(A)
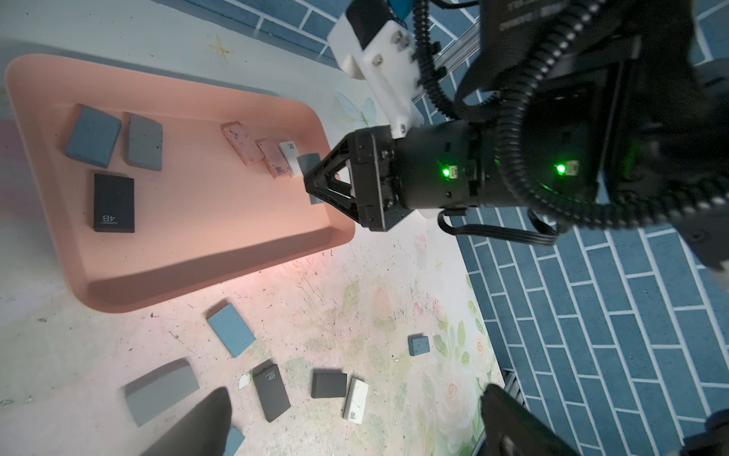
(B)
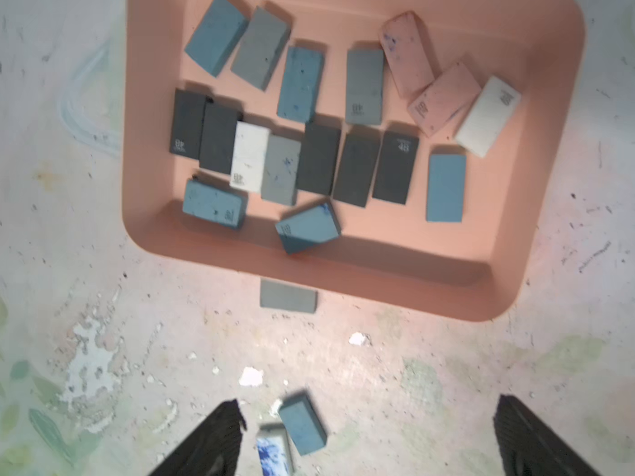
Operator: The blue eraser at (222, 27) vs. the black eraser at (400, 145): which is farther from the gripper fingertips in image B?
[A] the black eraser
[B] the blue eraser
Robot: B
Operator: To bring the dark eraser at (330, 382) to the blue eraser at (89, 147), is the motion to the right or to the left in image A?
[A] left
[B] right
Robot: A
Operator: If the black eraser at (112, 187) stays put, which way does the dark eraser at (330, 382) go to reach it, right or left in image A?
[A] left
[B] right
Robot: A
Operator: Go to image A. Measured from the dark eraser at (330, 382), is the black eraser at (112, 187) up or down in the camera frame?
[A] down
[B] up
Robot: B
